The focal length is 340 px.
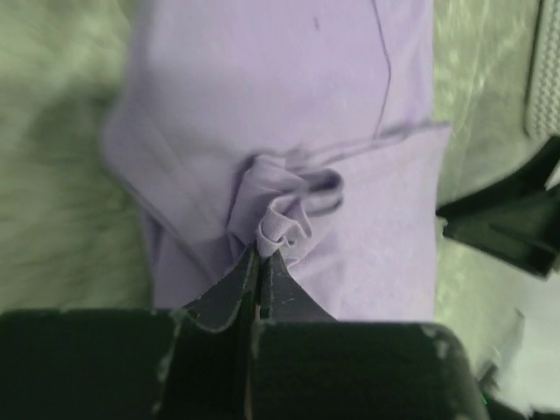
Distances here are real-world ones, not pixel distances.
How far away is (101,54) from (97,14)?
1.3 centimetres

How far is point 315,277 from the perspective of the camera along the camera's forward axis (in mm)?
203

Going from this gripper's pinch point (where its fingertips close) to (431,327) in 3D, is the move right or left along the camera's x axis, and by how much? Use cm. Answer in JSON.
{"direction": "right", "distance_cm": 2.1}

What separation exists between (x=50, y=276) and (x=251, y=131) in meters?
0.101

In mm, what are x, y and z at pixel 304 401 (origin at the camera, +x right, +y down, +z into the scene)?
(2, 16, 28)

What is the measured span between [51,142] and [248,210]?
0.268 feet

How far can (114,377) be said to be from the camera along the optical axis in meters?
0.029

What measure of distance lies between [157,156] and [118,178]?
0.017 meters

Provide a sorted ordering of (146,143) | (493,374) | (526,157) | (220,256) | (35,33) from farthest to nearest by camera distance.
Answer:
(493,374)
(526,157)
(220,256)
(146,143)
(35,33)

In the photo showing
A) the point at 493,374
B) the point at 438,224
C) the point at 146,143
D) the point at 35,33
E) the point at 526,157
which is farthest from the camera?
the point at 493,374

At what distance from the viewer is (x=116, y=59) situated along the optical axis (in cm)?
12.3

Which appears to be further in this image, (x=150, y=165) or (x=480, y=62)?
(x=480, y=62)

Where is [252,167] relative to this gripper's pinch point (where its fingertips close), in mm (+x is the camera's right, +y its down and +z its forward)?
(-7, -39, 13)

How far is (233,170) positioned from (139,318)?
13.1 cm

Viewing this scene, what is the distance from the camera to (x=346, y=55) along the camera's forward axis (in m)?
0.197

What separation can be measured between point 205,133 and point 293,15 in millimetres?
78

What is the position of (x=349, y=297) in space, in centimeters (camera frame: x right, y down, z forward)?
(4.7, 5.7, 22.7)

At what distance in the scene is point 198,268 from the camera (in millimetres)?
157

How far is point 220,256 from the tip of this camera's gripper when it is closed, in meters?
0.024

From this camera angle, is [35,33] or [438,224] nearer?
[35,33]

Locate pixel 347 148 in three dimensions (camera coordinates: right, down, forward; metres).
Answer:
(0.042, -0.039, 0.210)

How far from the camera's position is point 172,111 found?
0.137m

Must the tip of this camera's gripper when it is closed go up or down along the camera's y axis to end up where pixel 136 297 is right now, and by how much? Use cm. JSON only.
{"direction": "down", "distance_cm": 1.8}

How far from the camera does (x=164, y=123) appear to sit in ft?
0.447

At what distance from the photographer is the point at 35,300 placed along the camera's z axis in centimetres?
11.8

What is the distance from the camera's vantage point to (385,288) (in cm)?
25.6

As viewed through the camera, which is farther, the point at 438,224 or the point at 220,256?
the point at 438,224
